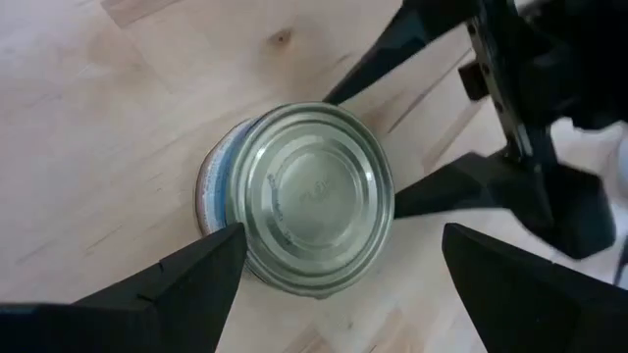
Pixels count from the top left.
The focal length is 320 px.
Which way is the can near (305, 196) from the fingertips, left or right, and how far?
left: 0.6 inches
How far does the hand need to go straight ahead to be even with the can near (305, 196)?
0.7 inches
